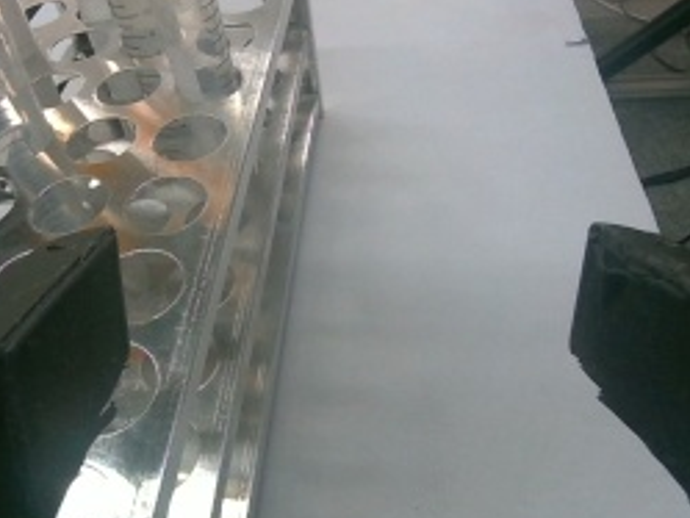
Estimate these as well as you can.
- What's the depth of pixel column 308, row 173 in this frame?
Options: 251 mm | 147 mm | 428 mm
- 251 mm
- What's the depth of pixel column 494, row 203 in this frame?
Options: 235 mm | 49 mm | 107 mm | 516 mm
- 235 mm
- What's the depth of pixel column 489, row 112 in this frame?
Options: 1809 mm | 508 mm | 958 mm | 269 mm
- 269 mm
- What's the depth of pixel column 225, row 81 in this frame?
Options: 75 mm | 358 mm | 34 mm | 163 mm
- 163 mm
- What's the depth of pixel column 550, row 156 in this frame?
Options: 249 mm | 124 mm | 500 mm
- 249 mm
- What's the depth of pixel column 203, row 342 in this frame?
Options: 239 mm | 114 mm | 1045 mm | 500 mm
- 114 mm
- Please determine how far apart pixel column 677, row 217 and pixel column 203, row 342 are.
Options: 1248 mm | 260 mm | 570 mm | 2734 mm
- 1248 mm
- Does pixel column 677, row 217 lie beyond 2000 mm of the camera?
Options: No | Yes
- No
